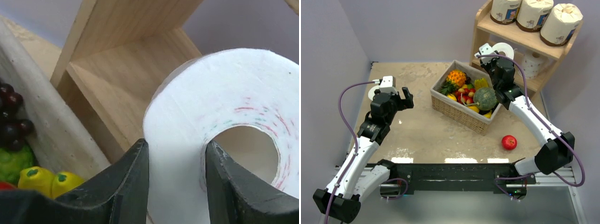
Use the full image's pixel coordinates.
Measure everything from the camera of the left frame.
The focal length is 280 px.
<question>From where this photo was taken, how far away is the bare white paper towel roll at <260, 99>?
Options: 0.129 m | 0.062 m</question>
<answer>0.129 m</answer>
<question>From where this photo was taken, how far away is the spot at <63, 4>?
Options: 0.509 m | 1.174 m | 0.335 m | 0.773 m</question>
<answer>0.509 m</answer>
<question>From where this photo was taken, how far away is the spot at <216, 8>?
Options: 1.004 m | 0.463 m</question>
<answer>0.463 m</answer>
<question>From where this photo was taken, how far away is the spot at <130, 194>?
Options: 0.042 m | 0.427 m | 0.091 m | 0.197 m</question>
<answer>0.091 m</answer>
